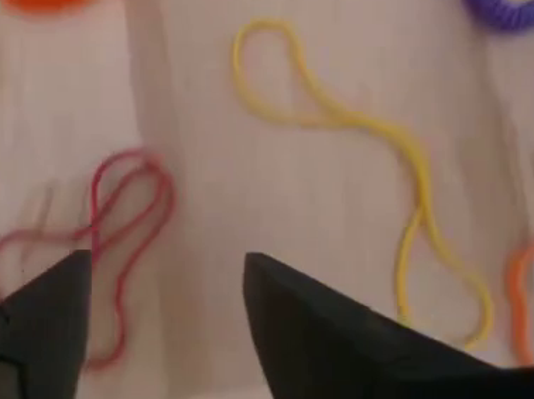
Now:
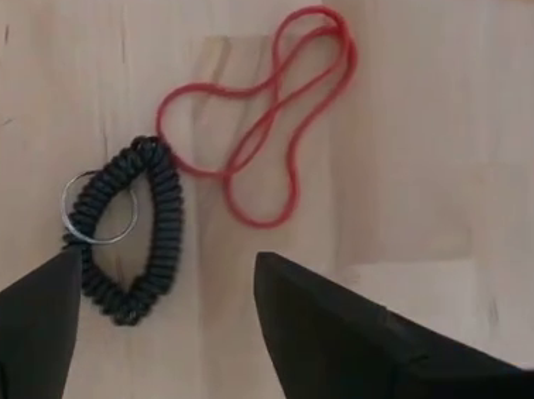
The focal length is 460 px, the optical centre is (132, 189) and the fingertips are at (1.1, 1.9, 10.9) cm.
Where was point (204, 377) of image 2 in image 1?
out of view
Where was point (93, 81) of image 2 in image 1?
out of view
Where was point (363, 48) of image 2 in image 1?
[182, 184]
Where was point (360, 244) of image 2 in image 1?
[191, 377]
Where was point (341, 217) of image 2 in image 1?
[171, 351]
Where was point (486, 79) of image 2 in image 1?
[299, 207]
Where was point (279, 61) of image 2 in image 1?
[98, 204]
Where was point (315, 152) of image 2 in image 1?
[144, 288]
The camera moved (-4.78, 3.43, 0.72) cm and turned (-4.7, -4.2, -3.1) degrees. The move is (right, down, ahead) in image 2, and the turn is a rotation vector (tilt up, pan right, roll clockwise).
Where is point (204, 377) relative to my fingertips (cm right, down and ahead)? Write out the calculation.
Same point in image 1: out of view, so can't triangulate
Depth ≈ 15.1 cm
Right of the camera = (x - centre x) · depth / focal length = (204 - 132) · 15.1 / 460 = 2.4 cm
Down from the camera = (y - centre y) · depth / focal length = (377 - 189) · 15.1 / 460 = 6.2 cm
Offset = (right, down, depth) - fingertips = (2.4, 6.2, 15.1) - (1.1, 1.9, 10.9) = (1.3, 4.3, 4.2) cm
Would the fingertips close on that exact spot? no
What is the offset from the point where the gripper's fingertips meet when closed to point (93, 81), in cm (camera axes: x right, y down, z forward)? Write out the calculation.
Same point in image 1: out of view, so can't triangulate
Depth ≈ 15.3 cm
Right of the camera = (x - centre x) · depth / focal length = (93 - 132) · 15.3 / 460 = -1.3 cm
Down from the camera = (y - centre y) · depth / focal length = (81 - 189) · 15.3 / 460 = -3.6 cm
Offset = (right, down, depth) - fingertips = (-1.3, -3.6, 15.3) - (1.1, 1.9, 10.9) = (-2.4, -5.5, 4.4) cm
Would the fingertips close on that exact spot? no
